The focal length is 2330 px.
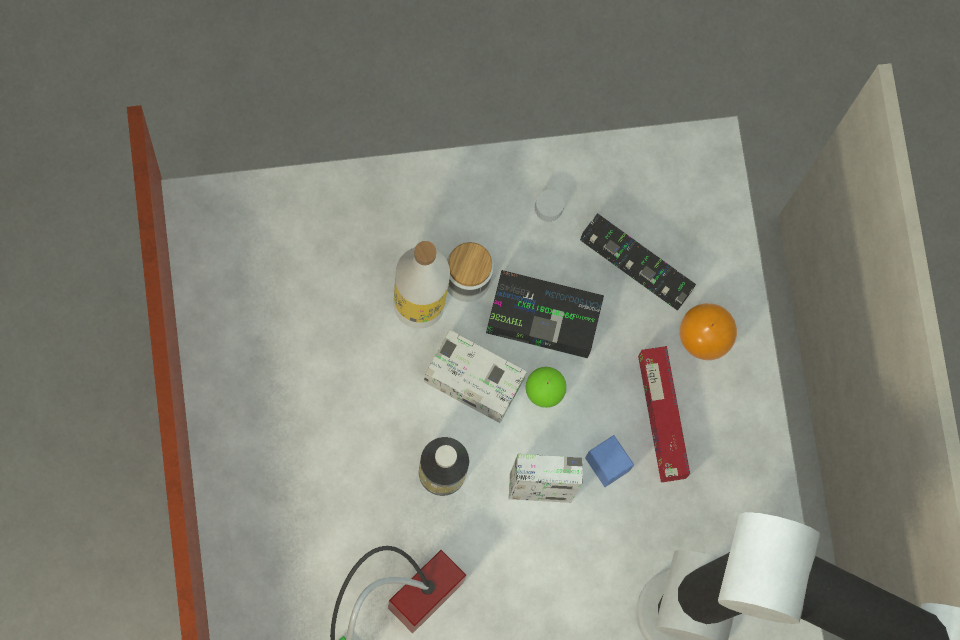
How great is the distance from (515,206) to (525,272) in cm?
10.2

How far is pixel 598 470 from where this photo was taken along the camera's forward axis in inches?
131.87

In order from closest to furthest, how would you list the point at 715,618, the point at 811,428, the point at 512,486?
the point at 715,618
the point at 512,486
the point at 811,428

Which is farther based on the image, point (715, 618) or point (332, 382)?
point (332, 382)

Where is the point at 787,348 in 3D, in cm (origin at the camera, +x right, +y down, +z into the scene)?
(54.9, 5.1, 415.1)

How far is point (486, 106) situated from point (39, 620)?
120.8 cm

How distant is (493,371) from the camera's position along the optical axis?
10.988ft

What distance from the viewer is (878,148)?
3.456 metres

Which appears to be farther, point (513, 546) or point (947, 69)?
point (947, 69)

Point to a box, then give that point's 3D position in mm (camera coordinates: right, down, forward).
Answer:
(545,478), at (90, 218, 3205)

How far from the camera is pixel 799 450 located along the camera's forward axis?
13.485ft

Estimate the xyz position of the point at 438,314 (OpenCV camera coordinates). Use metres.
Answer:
(-0.060, -0.008, 3.381)

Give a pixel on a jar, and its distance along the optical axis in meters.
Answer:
(469, 271), 3.340 meters

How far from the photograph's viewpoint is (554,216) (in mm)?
3445

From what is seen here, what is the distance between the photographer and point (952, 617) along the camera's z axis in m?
2.831

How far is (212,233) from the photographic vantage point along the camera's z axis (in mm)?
3438

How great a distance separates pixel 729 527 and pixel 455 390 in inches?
17.59

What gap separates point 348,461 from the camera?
11.061 ft

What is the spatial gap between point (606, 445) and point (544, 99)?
3.517 ft
